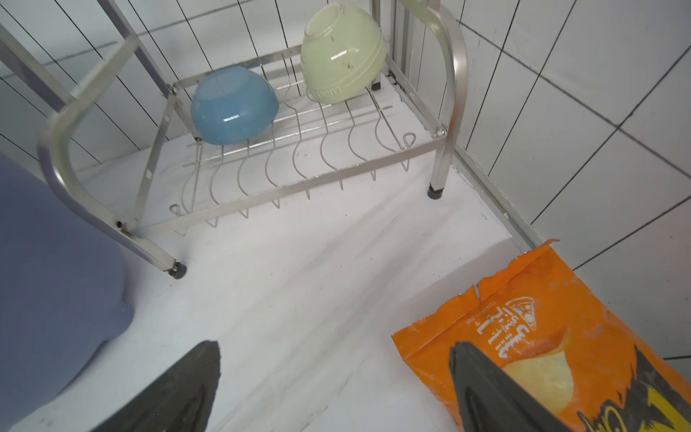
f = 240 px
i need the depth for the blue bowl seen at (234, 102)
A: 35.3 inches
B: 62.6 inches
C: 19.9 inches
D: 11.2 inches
D
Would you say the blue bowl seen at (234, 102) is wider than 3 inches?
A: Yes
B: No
A
